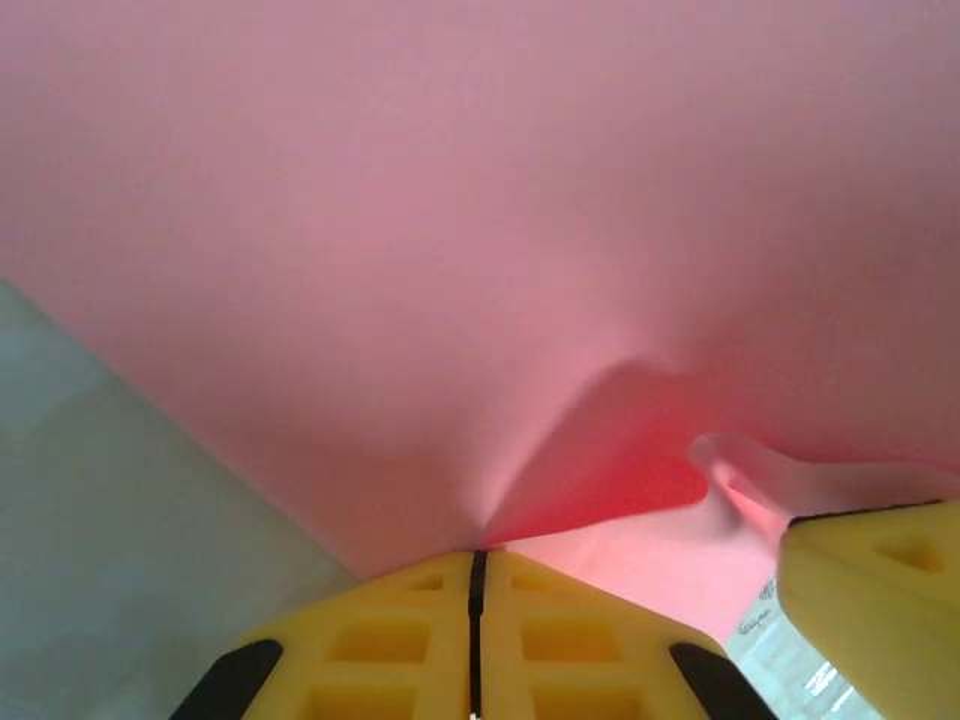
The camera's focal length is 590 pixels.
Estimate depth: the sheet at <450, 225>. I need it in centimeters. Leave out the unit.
7.1
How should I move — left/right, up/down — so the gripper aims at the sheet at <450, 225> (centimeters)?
left by 0.3, up by 5.6
